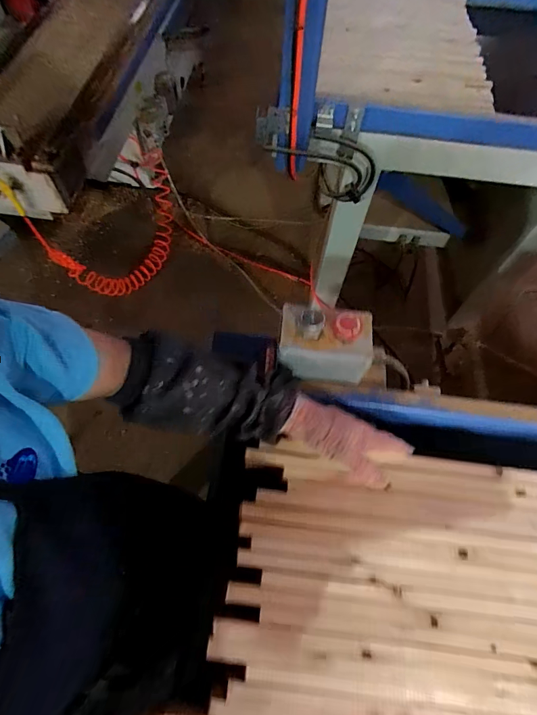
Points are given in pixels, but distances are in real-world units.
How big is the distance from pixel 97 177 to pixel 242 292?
75.9 cm

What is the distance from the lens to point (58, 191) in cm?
116.5

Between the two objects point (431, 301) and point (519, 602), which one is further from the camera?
point (431, 301)

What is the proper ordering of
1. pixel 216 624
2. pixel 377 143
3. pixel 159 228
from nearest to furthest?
pixel 216 624 < pixel 377 143 < pixel 159 228

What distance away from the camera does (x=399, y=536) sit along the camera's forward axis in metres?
0.47

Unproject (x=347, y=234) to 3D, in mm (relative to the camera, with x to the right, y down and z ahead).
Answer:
(280, -433, 1328)

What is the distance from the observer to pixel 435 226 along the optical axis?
1.51 metres

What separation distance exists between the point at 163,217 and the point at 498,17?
1.52 metres

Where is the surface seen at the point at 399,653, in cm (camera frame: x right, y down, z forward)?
(14.6, 33.1, 42.1)

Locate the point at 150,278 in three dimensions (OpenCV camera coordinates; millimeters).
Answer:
(-570, -384, 1818)

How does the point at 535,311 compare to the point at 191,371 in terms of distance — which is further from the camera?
the point at 535,311

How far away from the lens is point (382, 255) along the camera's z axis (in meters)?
1.73

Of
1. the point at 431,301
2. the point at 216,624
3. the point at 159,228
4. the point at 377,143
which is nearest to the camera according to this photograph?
the point at 216,624

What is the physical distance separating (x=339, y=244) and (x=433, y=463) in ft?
3.35

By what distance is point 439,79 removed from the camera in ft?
3.21

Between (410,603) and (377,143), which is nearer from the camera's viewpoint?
(410,603)

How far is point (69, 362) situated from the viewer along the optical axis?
1.121 ft

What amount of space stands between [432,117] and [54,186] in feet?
3.54

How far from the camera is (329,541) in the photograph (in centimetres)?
47.0

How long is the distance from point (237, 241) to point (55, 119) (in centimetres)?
91.7

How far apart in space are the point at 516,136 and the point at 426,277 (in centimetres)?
79.8

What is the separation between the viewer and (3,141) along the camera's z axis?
1.08 metres

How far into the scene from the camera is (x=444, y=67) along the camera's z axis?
3.360 ft
